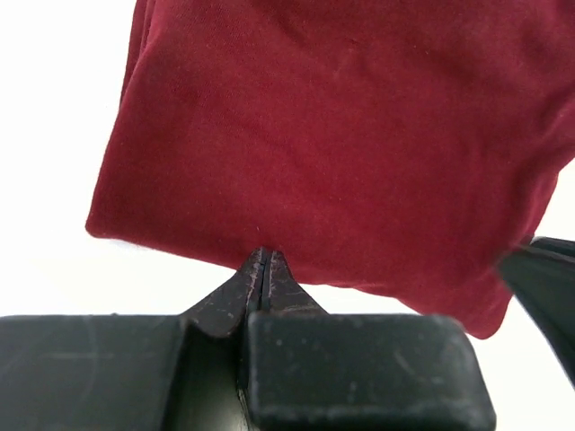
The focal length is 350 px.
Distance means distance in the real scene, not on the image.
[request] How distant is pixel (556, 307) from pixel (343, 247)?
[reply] The vector from pixel (343, 247) to pixel (556, 307) has a length of 8.5 centimetres.
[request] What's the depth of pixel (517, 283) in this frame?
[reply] The distance between the lens and pixel (517, 283) is 13.5 centimetres.
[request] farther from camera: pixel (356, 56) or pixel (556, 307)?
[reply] Checking pixel (356, 56) against pixel (556, 307), the farther from the camera turns out to be pixel (356, 56).
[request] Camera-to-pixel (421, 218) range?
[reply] From the viewpoint of this photo, pixel (421, 218) is 18.4 centimetres away.
